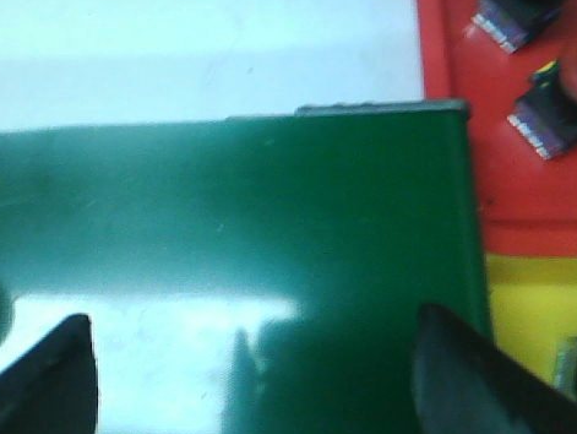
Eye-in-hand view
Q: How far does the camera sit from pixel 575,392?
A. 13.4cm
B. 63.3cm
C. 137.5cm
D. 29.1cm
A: D. 29.1cm
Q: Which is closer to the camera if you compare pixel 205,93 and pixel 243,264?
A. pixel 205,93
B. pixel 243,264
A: B. pixel 243,264
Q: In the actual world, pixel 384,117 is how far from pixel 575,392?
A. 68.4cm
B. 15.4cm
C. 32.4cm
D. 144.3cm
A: B. 15.4cm
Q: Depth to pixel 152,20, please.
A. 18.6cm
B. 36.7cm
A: B. 36.7cm
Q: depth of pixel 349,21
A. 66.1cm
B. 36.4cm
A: B. 36.4cm
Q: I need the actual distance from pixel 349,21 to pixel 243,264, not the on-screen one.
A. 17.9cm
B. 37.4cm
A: A. 17.9cm
